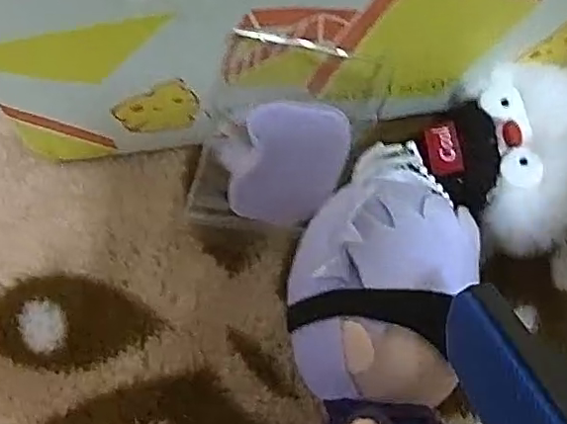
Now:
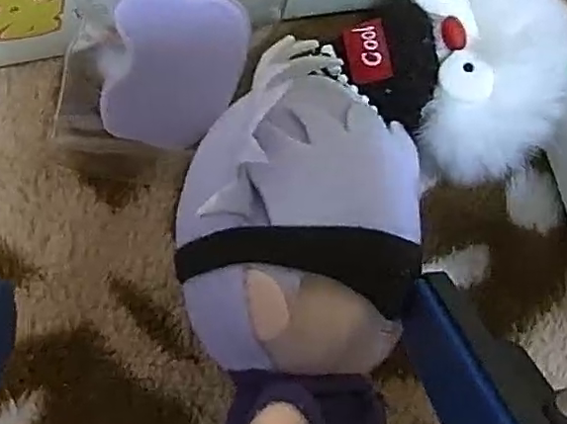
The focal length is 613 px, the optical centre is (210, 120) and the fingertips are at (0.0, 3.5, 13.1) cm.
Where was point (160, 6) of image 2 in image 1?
[285, 117]
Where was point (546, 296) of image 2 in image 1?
out of view
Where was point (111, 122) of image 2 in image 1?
[237, 204]
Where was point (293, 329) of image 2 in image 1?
[377, 366]
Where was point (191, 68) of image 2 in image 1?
[305, 164]
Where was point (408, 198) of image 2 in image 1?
[470, 268]
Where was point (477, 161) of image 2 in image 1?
[528, 237]
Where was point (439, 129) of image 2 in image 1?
[499, 212]
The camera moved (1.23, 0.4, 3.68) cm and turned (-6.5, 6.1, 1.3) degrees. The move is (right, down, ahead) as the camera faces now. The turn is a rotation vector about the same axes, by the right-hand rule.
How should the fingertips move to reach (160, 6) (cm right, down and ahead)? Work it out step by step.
Match in image 1: (285, 117)
Lens distortion: small
Without the rotation = (285, 117) rotated by (6.5, -6.1, -1.3) degrees = (219, 46)
Shift in x = 219 − 160 = 59 px
Pixels from centre = 219 − 210 = 9 px
Depth = (focal length × move right − pixels from centre × move ahead) / shift = (613 × 1.23 − 9 × 3.68) / 59 = (753.99 − 33.12) / 59 = 720.87 / 59 = 12.2 cm
Right of the camera = (x − centre x) × depth / focal length = (160 − 210) × 12.2 / 613 = -1.0 cm
Down from the camera = (y − centre y) × depth / focal length = (6 − 120) × 12.2 / 613 = -2.3 cm
Offset = (right, down, depth) − fingertips = (-1.0, -2.3, 12.2) − (0.0, 3.5, 13.1) = (-1.0, -5.8, -0.9) cm
If I closed now, would that point be between the fingertips? no
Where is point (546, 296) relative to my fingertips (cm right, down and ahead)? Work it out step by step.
Match in image 1: out of view, so can't triangulate
Depth by eye ≈ 14.0 cm
Right of the camera ≈ 8.9 cm
Down from the camera ≈ 4.7 cm
Offset = (right, down, depth) − fingertips = (8.9, 4.7, 14.0) − (0.0, 3.5, 13.1) = (8.9, 1.2, 0.9) cm
If I closed now, would that point be between the fingertips? no
